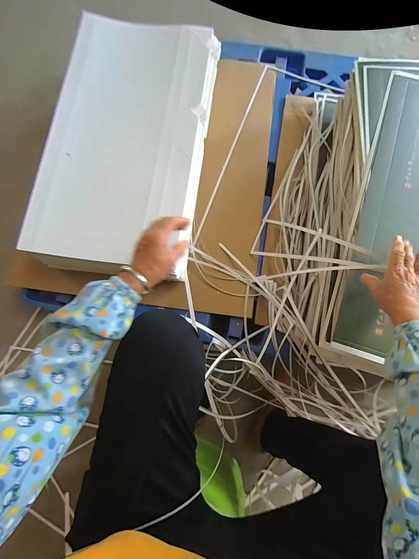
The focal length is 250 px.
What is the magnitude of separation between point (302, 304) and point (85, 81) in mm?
782

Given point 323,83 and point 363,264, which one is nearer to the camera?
point 363,264

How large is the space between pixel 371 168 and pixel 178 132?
45.7 centimetres

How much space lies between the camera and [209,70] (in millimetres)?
662

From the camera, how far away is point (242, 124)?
776 millimetres

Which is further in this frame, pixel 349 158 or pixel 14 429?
pixel 349 158

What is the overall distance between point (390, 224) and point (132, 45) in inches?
31.19

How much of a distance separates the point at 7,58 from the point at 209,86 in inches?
39.62

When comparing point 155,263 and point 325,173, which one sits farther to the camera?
point 325,173

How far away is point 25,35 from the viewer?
42.84 inches

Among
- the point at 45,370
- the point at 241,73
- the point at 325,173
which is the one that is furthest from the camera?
the point at 241,73

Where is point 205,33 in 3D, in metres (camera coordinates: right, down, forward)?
(-0.011, -0.651, 0.662)

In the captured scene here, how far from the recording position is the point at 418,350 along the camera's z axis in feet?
1.045

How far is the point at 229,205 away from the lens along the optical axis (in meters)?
0.722

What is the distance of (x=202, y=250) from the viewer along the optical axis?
69.9 centimetres

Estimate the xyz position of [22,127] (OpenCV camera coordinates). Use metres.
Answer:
(-0.884, -0.721, 1.183)

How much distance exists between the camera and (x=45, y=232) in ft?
1.944

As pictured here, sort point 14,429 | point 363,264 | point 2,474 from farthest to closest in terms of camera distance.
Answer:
point 363,264 > point 14,429 > point 2,474

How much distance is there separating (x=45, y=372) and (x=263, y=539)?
391mm

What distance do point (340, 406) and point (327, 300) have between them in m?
0.338

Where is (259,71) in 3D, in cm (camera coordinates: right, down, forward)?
(16.2, -67.7, 81.1)

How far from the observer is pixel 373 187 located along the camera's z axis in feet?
1.796

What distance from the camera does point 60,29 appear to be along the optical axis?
1.210 m
